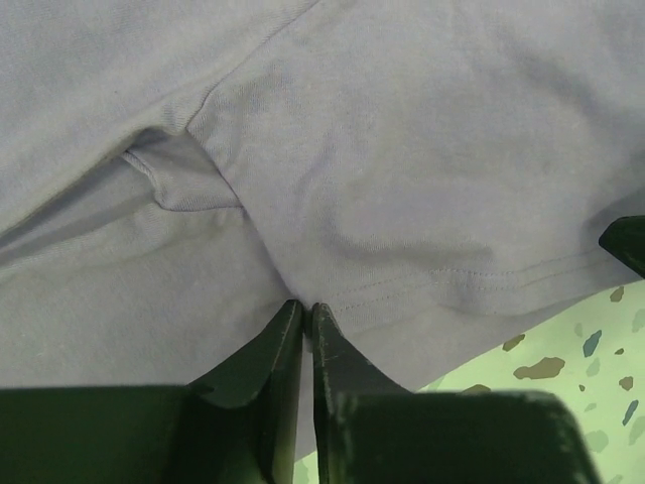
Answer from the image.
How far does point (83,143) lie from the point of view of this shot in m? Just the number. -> 0.127
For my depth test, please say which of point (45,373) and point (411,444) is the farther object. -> point (45,373)
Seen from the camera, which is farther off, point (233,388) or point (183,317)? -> point (183,317)
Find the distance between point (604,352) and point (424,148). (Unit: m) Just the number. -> 0.158
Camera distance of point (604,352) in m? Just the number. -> 0.212
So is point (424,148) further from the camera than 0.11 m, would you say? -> yes
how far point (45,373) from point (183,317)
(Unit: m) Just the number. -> 0.051
